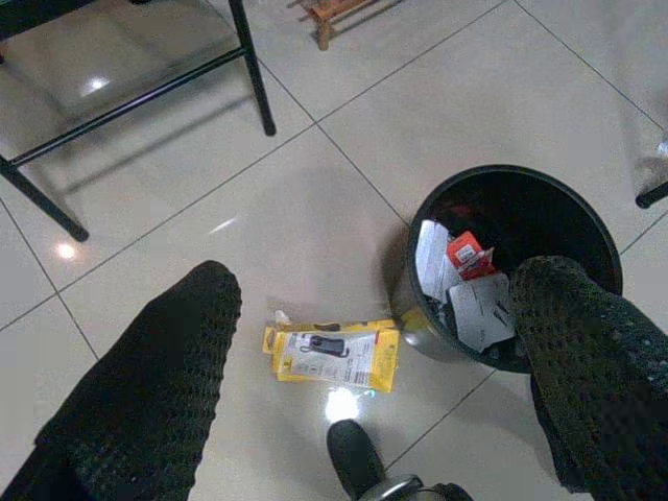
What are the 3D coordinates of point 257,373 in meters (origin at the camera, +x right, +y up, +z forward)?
(-0.125, -0.194, 0.668)

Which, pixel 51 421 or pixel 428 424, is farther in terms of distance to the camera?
pixel 428 424

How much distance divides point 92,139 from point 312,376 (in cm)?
57.0

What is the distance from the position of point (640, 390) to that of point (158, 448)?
7.1 centimetres

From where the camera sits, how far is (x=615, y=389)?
0.220 ft

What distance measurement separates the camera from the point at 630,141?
840 mm

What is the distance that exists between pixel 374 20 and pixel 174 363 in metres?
0.958

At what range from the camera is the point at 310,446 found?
0.645m

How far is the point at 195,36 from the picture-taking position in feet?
2.758

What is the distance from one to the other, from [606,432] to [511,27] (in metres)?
1.023

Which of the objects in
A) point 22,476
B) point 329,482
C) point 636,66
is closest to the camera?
point 22,476

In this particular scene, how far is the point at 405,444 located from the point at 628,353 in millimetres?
649

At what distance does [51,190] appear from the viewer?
72.6 centimetres

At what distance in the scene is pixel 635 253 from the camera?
76.7cm

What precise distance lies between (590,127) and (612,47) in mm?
209

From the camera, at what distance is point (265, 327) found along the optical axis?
68.4cm

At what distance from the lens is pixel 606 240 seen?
0.492 meters

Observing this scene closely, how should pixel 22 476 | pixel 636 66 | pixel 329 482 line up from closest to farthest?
1. pixel 22 476
2. pixel 329 482
3. pixel 636 66

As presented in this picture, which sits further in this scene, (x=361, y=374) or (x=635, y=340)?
(x=361, y=374)

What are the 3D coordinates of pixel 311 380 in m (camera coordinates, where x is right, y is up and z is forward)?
(-0.040, -0.207, 0.672)

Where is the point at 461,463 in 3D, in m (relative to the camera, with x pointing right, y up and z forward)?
(0.190, -0.326, 0.643)

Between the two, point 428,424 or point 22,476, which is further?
point 428,424

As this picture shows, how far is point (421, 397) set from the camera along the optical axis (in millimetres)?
661
